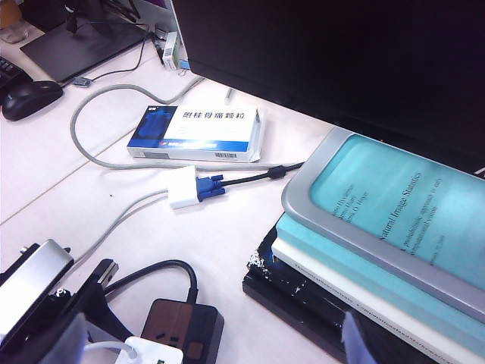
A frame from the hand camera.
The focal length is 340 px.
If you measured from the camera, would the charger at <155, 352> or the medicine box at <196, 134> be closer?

Checking the charger at <155, 352> against the medicine box at <196, 134>, the one with less depth is the charger.

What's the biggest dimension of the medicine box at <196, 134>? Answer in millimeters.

At full length, the medicine box at <196, 134> measures close to 202 millimeters.

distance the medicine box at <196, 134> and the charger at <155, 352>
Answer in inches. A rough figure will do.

The distance separating the medicine box at <196, 134> and the charger at <155, 352> is roughly 13 inches.

